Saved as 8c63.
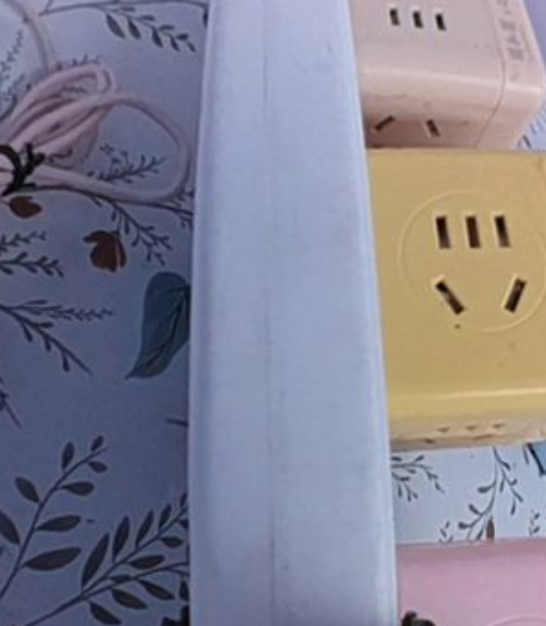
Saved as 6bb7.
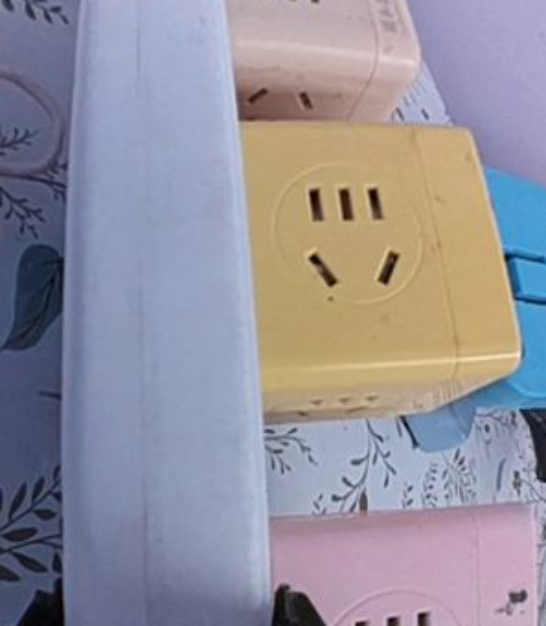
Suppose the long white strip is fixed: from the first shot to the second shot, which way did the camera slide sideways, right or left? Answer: right
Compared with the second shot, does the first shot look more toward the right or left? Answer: left
